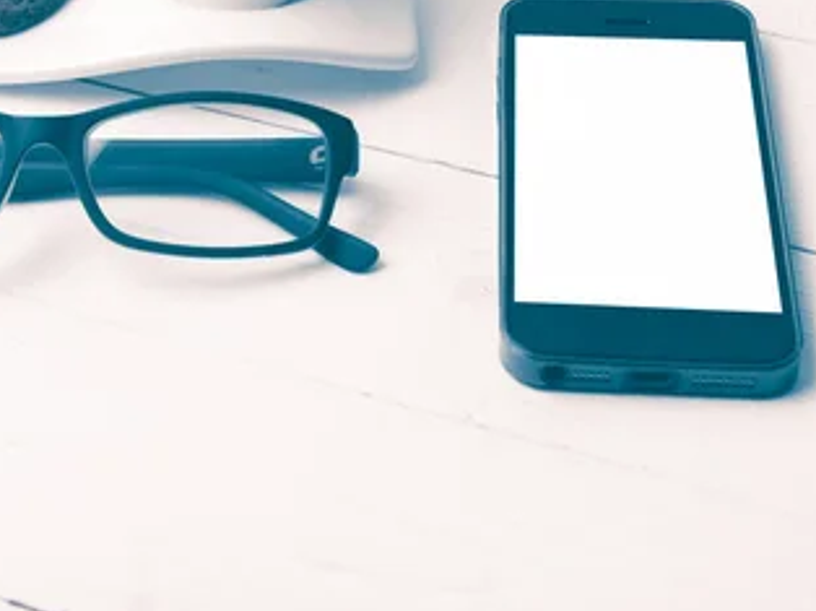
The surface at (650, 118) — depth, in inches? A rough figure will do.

Somewhere near 21 in.

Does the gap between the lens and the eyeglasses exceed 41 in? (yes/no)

no

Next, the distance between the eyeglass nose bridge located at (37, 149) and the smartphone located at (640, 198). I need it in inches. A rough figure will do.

roughly 5 in

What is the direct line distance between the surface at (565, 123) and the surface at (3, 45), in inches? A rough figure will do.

My estimate is 5 in.

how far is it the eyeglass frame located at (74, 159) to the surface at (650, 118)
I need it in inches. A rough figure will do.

The distance is about 5 in.

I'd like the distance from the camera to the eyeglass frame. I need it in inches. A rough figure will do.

Estimated at 21 in.

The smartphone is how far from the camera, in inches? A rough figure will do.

Roughly 21 in.

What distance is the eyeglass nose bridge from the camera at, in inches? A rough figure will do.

Somewhere near 22 in.

